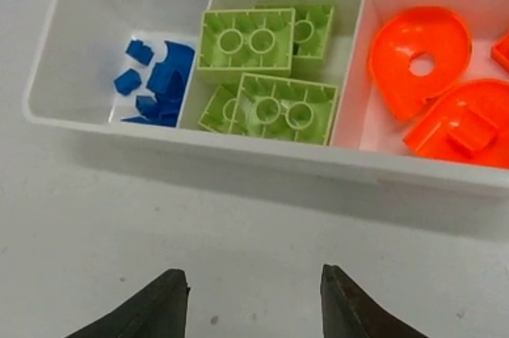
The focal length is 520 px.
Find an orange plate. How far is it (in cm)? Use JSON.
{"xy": [433, 32], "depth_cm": 24.1}
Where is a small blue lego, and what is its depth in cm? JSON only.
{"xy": [139, 50], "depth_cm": 33.0}
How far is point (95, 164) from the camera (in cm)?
34.6
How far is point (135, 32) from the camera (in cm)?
34.8
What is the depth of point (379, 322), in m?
0.099
